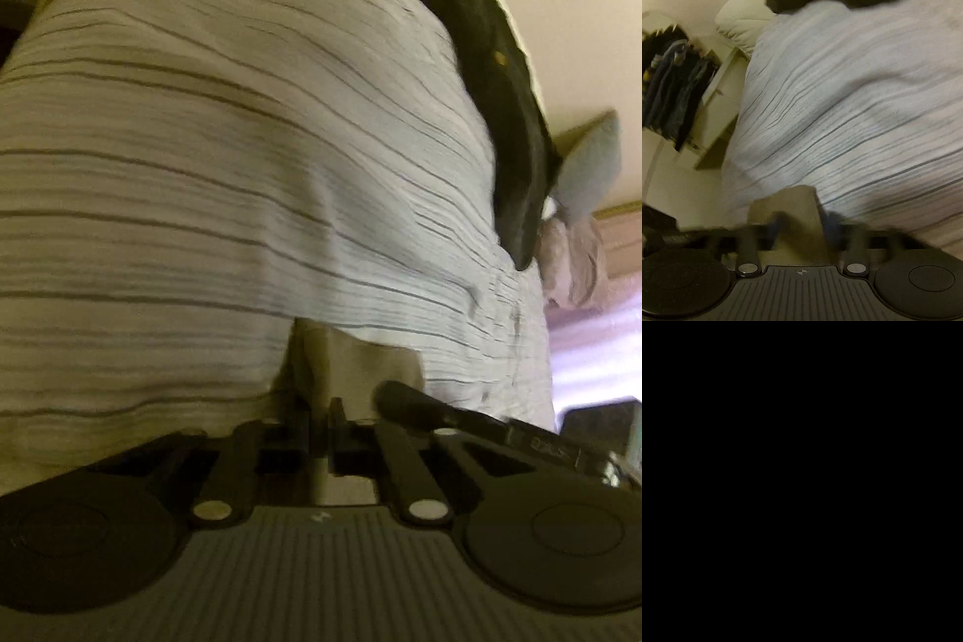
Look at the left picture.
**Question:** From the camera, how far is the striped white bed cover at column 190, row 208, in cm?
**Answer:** 9.6 centimeters.

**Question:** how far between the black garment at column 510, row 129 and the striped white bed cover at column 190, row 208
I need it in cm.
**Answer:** 29.1 centimeters.

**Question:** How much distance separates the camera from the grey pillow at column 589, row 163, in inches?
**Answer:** 35.5 inches.

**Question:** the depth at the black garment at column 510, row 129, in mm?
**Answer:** 256 millimeters.

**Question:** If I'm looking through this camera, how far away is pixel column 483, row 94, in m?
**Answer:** 0.249 meters.

